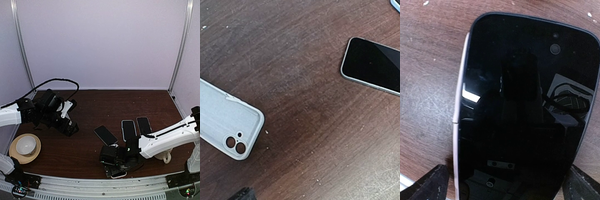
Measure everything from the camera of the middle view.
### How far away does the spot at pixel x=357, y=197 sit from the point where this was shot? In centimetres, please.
Approx. 21.6 cm

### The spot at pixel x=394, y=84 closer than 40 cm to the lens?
Yes

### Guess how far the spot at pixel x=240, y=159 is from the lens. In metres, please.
Approx. 0.241 m

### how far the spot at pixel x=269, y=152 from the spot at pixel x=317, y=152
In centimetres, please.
Approx. 6.6 cm

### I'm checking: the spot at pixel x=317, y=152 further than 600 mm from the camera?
No

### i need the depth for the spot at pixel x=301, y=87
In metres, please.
Approx. 0.259 m

